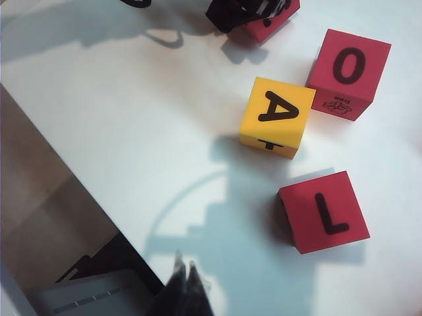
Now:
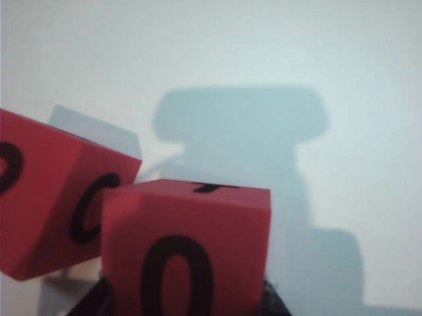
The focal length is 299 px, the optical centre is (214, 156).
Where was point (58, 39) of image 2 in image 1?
out of view
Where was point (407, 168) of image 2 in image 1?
out of view
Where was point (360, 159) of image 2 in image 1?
[404, 23]
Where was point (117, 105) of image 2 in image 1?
out of view
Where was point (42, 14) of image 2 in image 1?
out of view
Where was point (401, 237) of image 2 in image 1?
[413, 57]
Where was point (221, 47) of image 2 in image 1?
out of view
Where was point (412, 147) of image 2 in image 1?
out of view
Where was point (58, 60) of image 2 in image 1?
out of view
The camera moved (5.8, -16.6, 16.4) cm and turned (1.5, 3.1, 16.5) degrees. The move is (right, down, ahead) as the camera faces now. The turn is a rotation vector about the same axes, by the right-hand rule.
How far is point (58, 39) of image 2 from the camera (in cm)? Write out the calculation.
Same point in image 1: out of view, so can't triangulate
Depth ≈ 17.1 cm
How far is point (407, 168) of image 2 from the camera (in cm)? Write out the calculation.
Same point in image 1: out of view, so can't triangulate
Depth ≈ 13.1 cm
